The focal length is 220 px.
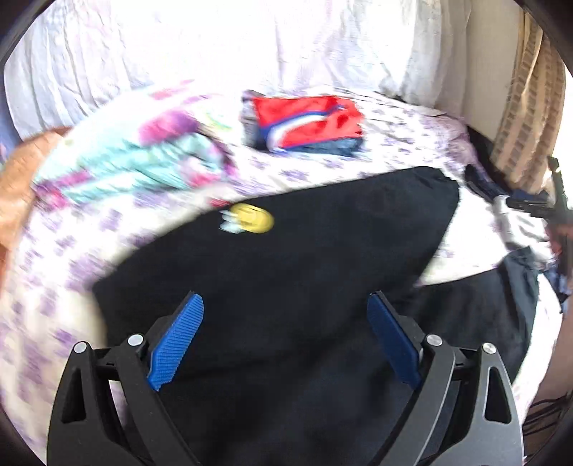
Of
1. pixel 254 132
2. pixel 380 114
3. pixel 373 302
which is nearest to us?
pixel 373 302

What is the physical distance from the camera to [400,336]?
7.4cm

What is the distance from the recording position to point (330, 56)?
51.2 cm

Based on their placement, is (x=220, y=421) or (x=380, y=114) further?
(x=380, y=114)

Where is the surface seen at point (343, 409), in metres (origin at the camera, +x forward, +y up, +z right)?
(0.123, -0.130, 0.044)

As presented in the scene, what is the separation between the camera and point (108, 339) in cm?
14.2

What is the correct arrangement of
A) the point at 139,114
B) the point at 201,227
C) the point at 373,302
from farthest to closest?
the point at 139,114 > the point at 201,227 > the point at 373,302

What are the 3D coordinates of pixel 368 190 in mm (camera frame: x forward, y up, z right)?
(346, 75, 140)

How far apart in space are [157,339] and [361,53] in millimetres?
816

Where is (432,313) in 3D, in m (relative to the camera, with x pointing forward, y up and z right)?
(0.202, -0.090, 0.170)

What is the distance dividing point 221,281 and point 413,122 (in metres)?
0.796

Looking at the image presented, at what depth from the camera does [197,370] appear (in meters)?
0.139

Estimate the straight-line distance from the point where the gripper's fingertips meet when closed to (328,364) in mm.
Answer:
77

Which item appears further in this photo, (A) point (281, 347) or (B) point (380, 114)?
(B) point (380, 114)

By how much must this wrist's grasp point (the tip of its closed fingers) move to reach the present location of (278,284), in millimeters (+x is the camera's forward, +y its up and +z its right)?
(75, -11, -6)

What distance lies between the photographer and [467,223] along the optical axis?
0.354 metres

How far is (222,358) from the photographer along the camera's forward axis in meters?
0.151

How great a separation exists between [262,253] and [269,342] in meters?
0.093

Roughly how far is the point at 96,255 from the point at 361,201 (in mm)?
384

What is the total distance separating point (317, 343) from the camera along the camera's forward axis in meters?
0.166

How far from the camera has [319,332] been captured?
174 millimetres

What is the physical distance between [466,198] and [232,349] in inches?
24.98

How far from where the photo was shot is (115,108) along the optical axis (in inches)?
13.17

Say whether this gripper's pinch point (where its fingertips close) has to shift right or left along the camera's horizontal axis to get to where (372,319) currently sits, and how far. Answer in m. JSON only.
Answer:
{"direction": "right", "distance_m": 0.046}

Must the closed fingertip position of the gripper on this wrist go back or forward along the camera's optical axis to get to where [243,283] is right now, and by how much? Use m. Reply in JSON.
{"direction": "forward", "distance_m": 0.075}

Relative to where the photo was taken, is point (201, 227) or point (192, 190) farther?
point (192, 190)

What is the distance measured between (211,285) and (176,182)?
18.3cm
